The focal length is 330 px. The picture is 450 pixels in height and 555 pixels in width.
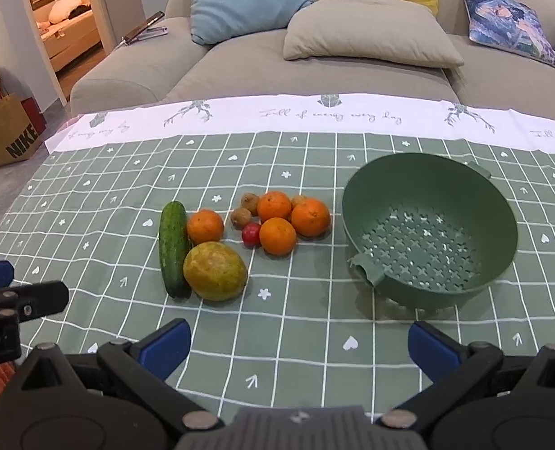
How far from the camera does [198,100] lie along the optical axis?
705 millimetres

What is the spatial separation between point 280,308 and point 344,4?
891mm

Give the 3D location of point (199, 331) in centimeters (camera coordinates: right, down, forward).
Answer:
(-8.3, 11.2, 34.0)

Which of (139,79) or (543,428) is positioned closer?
(543,428)

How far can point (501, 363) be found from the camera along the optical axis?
0.069 m

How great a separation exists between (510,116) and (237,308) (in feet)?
2.154

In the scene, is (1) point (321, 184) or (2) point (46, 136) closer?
(1) point (321, 184)

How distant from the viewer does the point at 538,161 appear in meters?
0.464

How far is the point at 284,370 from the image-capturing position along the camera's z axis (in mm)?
303

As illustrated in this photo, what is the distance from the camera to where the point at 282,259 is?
15.42 inches

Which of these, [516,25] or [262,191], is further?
[516,25]

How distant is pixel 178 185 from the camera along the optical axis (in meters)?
0.507

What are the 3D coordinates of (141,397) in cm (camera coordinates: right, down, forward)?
(-3.0, 3.7, 6.2)

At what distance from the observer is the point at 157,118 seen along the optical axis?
0.676 metres

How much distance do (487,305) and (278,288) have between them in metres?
0.237

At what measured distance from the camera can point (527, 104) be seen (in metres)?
0.601

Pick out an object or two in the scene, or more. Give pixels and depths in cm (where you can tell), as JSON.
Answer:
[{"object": "cucumber", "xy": [174, 249], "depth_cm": 37.9}, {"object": "green colander bowl", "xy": [430, 232], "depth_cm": 39.3}, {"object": "paper bag", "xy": [6, 131]}, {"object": "large yellow-green fruit", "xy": [214, 271], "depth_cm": 32.6}, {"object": "small red fruit", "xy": [252, 233], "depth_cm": 39.9}]

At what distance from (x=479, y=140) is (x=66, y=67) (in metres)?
3.793
